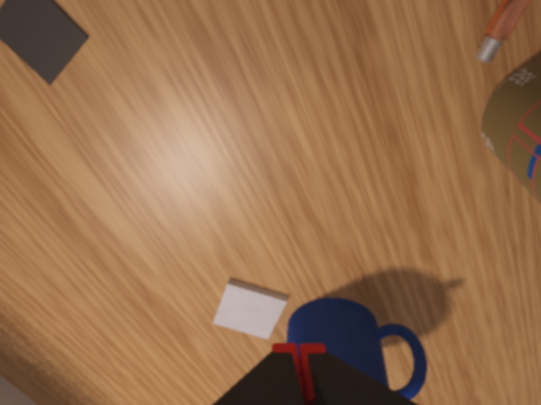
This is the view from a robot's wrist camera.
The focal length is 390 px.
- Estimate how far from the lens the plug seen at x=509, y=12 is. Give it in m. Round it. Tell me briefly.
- Maybe 0.22 m.
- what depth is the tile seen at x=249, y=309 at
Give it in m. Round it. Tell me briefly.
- About 0.37 m from the camera.
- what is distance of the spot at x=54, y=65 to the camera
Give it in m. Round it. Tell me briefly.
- I'd estimate 0.27 m.
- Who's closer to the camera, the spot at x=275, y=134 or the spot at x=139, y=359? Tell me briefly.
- The spot at x=275, y=134, it seems.
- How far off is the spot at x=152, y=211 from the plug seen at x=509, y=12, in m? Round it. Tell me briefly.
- Approximately 0.27 m.
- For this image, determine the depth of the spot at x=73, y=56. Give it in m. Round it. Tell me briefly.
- Roughly 0.26 m from the viewpoint.
